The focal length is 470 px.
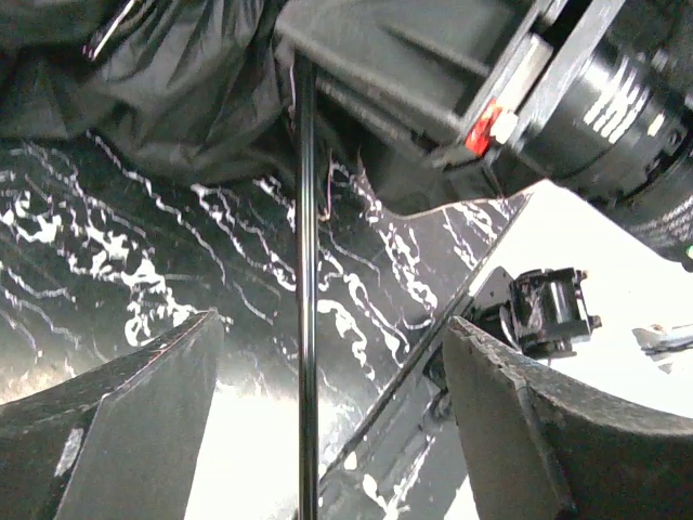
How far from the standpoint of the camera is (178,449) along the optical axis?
108mm

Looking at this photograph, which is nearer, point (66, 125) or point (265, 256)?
point (66, 125)

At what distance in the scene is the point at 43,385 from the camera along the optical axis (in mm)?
342

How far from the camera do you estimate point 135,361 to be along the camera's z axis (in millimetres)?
99

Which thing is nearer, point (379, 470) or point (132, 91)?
point (132, 91)

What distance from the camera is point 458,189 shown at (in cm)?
40.3

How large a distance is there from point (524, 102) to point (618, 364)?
0.64 m

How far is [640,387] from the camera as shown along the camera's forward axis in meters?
0.69

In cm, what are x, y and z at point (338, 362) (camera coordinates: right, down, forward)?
(-0.8, 10.2, 46.6)

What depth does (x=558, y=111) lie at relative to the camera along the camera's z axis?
0.595 ft

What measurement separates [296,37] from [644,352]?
29.94 inches

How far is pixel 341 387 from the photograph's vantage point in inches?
18.05

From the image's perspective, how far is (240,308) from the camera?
17.16 inches

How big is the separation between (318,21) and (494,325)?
0.42 meters

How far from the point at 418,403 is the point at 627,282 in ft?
0.76

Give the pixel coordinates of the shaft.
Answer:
[305,272]

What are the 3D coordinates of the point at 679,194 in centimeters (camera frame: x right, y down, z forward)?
(13.4, -2.6, 19.0)

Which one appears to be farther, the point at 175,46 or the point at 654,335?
the point at 654,335
